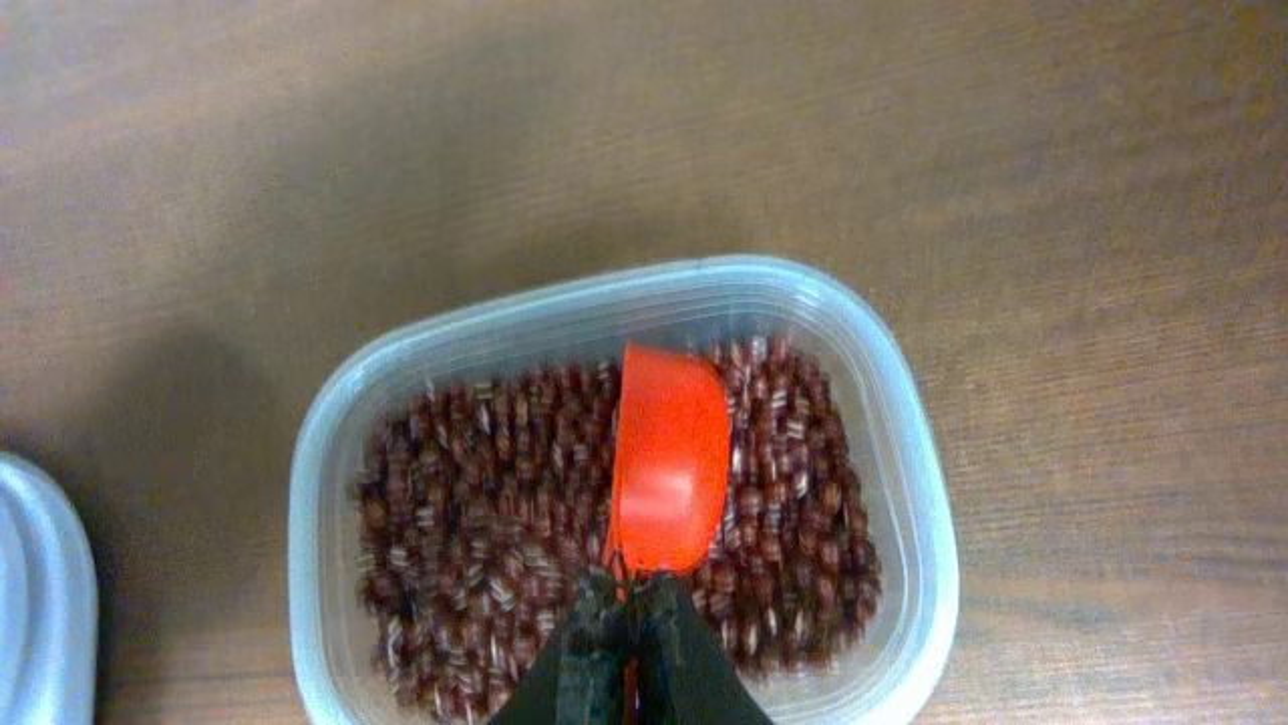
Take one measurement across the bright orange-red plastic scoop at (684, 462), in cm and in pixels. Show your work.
Real span ~ 2.7 cm
Edges: (616, 456), (726, 466)
Apparent span = sqrt((726 - 616)**2 + (466 - 456)**2) = 110 px
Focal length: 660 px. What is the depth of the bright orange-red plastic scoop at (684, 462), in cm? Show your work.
Depth = focal length * real span / apparent span = 660 * 2.7 / 110 = 16.2 cm
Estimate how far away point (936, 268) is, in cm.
22.7
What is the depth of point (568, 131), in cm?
27.5
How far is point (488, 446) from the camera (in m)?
0.188
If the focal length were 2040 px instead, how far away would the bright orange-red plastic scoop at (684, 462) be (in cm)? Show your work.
Depth = focal length * real span / apparent span = 2040 * 2.7 / 110 = 50.1 cm
